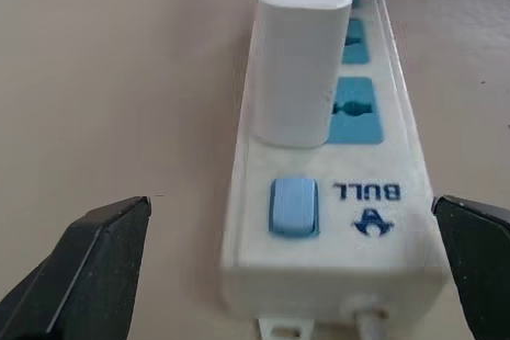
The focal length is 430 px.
Do you know how wide the blue switch is? 1.2 centimeters.
Along the viewing direction, how far away is the blue switch? 10.8 centimeters.
